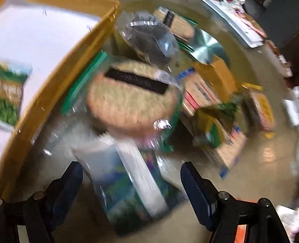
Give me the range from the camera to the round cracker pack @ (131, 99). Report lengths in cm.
That's 12.5 centimeters.
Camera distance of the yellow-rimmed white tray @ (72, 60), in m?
0.115 meters or so.
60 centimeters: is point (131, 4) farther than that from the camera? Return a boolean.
false
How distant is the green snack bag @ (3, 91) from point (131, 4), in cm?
Best guess: 27.7 centimeters.
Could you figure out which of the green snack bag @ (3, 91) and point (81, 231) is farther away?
It would be point (81, 231).
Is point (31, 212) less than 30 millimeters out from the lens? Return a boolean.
false
